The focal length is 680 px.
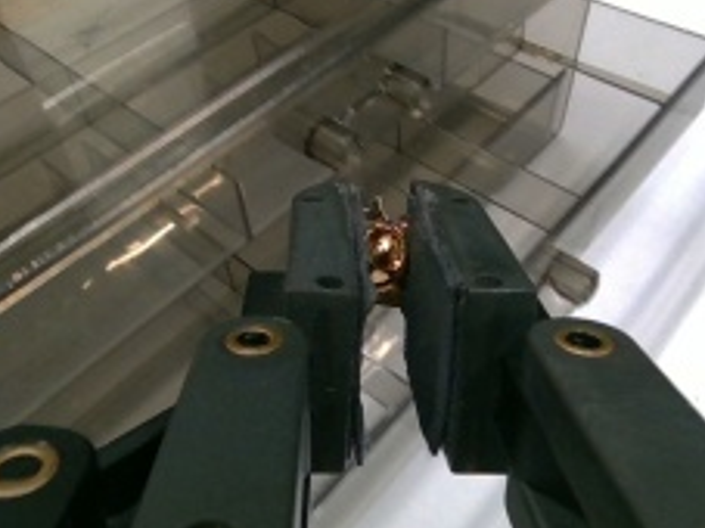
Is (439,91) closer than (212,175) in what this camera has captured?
No

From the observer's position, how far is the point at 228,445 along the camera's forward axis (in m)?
0.06

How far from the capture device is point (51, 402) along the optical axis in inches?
5.04

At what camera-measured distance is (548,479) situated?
2.88 inches

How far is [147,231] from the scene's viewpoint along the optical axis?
12.3 cm

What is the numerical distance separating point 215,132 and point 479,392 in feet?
0.23

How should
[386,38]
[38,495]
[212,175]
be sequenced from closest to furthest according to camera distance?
1. [38,495]
2. [212,175]
3. [386,38]

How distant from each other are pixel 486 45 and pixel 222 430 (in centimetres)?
15.8

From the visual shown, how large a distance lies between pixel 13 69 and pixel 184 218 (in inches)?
4.07

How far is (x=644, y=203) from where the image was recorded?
0.25m

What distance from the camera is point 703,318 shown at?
8.55 inches

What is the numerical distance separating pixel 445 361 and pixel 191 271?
73mm

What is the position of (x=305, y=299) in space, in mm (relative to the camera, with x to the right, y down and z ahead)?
(-5, 4, 79)

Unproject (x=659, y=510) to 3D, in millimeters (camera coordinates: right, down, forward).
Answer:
(24, 19, 54)

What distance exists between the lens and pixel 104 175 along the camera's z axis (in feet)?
0.38

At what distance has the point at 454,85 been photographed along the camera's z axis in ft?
0.62

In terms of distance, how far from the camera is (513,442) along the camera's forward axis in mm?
81

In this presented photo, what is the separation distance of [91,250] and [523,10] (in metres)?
0.14

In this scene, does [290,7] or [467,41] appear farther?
[290,7]

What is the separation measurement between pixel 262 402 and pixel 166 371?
0.09m

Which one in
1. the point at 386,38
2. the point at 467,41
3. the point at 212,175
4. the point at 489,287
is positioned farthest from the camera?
the point at 467,41

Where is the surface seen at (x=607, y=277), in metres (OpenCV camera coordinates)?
(0.085, 0.004, 0.229)
